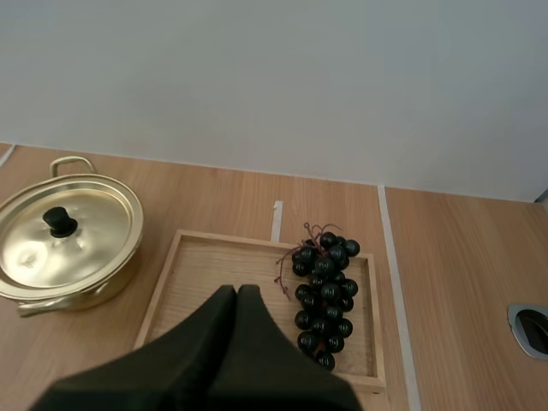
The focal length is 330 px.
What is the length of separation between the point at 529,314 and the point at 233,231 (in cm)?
40.0

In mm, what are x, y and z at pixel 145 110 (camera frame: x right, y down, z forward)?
(-188, -143, 477)

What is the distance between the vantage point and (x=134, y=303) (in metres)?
0.396

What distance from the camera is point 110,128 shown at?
0.509 metres

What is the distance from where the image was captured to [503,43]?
0.360 meters

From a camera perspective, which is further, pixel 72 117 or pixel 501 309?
pixel 72 117

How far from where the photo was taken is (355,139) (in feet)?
1.582

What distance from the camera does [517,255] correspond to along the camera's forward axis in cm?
47.6

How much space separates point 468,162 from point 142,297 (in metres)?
0.493

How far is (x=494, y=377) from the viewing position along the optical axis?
36.7cm

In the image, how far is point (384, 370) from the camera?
342 mm

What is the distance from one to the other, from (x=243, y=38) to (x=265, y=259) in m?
0.271

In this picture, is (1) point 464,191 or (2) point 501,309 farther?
(1) point 464,191

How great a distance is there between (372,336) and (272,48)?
35.3 centimetres

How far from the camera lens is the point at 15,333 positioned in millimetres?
364

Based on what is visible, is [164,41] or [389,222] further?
[389,222]

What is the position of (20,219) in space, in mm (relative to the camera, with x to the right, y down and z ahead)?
(-294, 12, 378)
